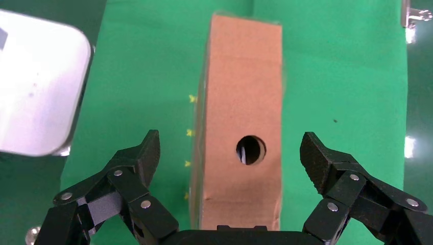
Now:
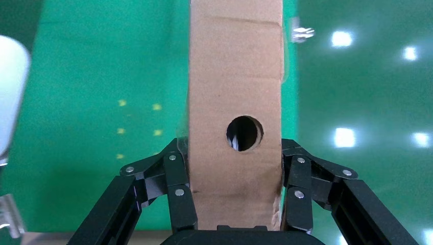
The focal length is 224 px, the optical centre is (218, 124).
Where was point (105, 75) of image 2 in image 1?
[174, 66]
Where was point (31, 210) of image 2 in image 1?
hidden
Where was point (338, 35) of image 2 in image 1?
out of view
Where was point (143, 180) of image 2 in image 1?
on the gripper
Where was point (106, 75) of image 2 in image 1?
[175, 67]
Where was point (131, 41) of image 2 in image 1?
[205, 26]
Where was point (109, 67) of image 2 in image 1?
[178, 57]
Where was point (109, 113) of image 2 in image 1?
[176, 112]
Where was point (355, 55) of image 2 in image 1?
out of view
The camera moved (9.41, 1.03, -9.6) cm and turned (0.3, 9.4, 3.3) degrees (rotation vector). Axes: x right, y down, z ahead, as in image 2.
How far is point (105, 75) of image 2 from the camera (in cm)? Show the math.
In image 1: (174, 66)
Lens distortion: small
With the camera's turn undone = (174, 66) rotated by (-0.3, -9.4, -3.3) degrees = (131, 68)
Parallax in x = 131 − 105 = 26 px
Pixels from centre = 131 − 218 = -87 px
Depth = (focal length × move right − pixels from centre × move ahead) ÷ parallax = (224 × 9.41 − (-87) × (-9.6)) ÷ 26 = (2107.84 − 835.2) ÷ 26 = 1272.64 ÷ 26 = 48.9 cm
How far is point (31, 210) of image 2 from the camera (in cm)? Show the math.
In image 1: hidden, so can't triangulate
Depth by eye ≈ 41.9 cm
